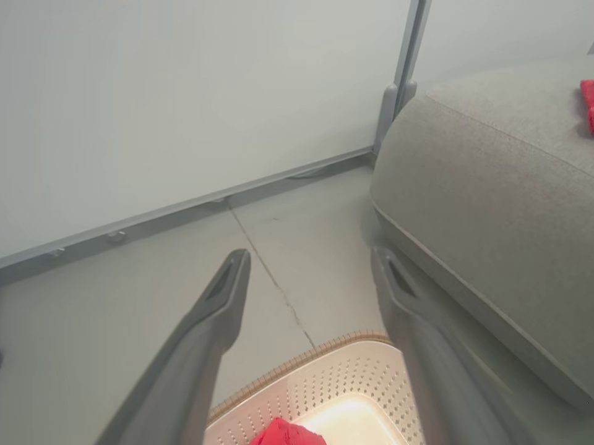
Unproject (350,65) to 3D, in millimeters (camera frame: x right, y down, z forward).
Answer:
(121, -354, 683)

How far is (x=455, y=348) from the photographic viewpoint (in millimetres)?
62

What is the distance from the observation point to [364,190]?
0.851m

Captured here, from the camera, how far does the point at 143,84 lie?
50.7 centimetres

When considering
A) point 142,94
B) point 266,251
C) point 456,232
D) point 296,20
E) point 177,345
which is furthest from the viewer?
point 266,251

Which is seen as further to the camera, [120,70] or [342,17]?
[342,17]

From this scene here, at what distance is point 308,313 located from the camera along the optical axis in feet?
1.842

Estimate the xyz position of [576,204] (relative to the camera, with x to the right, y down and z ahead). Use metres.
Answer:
(0.307, -0.021, 0.305)

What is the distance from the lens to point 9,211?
1.691ft

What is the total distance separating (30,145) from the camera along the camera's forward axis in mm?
476

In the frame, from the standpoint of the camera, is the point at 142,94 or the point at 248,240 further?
the point at 248,240

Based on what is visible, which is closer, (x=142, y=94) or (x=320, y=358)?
(x=320, y=358)

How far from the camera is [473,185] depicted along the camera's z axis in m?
0.401

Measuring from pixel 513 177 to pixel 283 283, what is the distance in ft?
1.412

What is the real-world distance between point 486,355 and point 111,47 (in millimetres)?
781

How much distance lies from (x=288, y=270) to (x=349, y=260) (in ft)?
0.450

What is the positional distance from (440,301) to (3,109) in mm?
768

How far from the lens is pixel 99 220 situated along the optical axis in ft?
1.994

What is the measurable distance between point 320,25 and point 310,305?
21.38 inches

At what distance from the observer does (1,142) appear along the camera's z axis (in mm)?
455

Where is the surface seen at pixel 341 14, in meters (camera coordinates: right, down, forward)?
(0.088, -0.412, 0.601)

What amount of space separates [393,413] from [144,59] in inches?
25.45

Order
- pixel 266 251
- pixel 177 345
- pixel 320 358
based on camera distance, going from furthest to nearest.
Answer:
pixel 266 251, pixel 320 358, pixel 177 345
